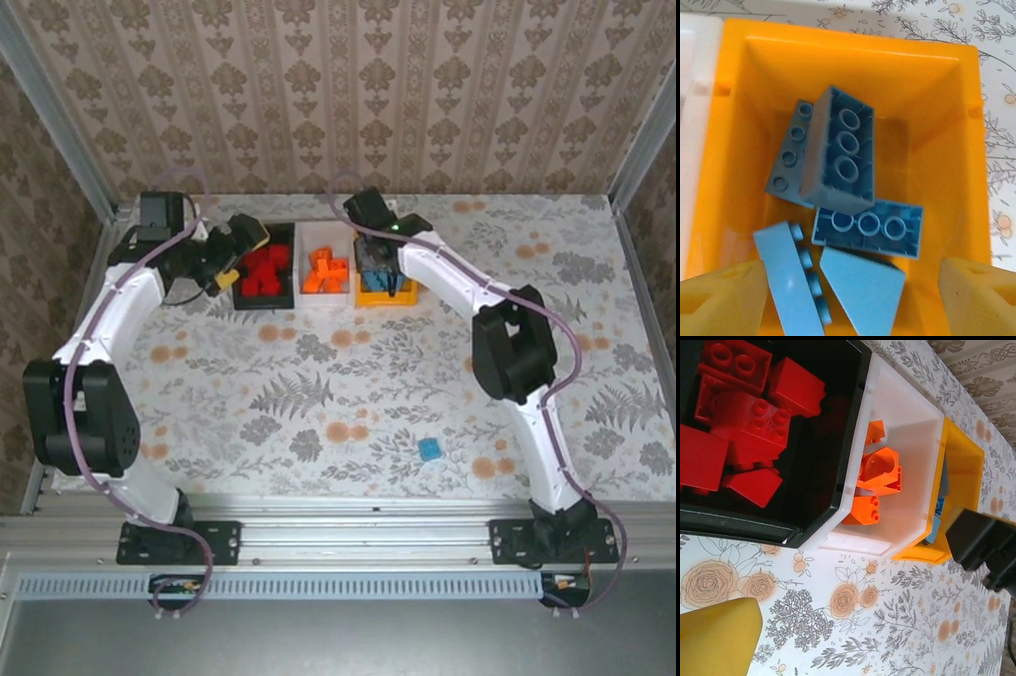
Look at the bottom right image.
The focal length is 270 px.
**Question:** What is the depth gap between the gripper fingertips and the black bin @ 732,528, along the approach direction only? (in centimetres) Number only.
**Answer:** 10.1

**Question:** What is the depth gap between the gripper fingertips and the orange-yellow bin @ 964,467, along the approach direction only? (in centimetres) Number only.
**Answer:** 32.8

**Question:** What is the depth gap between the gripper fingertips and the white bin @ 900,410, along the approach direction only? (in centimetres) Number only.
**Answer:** 24.4

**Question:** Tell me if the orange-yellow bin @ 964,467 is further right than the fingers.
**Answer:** Yep.

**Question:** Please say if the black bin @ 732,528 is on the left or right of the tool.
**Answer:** left

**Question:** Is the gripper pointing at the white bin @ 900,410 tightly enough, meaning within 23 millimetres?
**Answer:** Nope.

